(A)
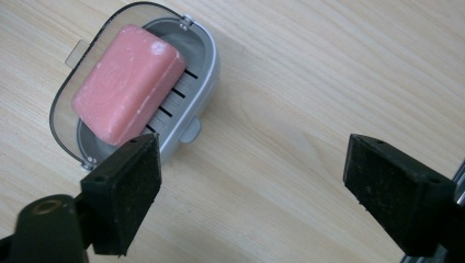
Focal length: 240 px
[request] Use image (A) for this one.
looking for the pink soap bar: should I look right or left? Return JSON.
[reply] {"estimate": "left"}
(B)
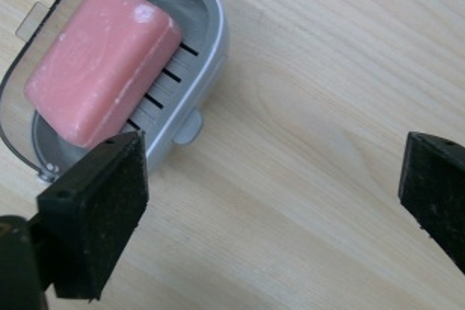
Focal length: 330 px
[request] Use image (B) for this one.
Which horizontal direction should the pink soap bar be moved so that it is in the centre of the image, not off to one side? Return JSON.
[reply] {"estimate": "right"}
